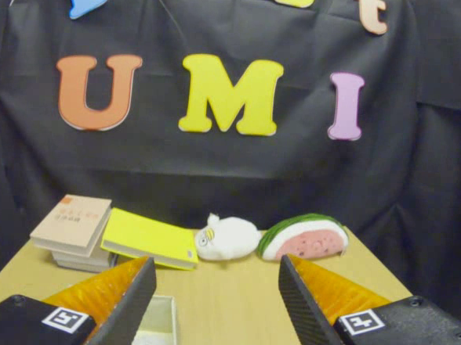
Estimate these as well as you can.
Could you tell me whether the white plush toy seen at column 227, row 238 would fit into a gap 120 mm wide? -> no
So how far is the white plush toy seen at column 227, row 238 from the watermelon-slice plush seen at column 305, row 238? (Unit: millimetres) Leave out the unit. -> 230
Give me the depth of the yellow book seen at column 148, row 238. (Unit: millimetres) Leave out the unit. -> 621
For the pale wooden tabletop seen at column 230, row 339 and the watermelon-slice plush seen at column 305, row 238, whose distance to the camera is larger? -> watermelon-slice plush
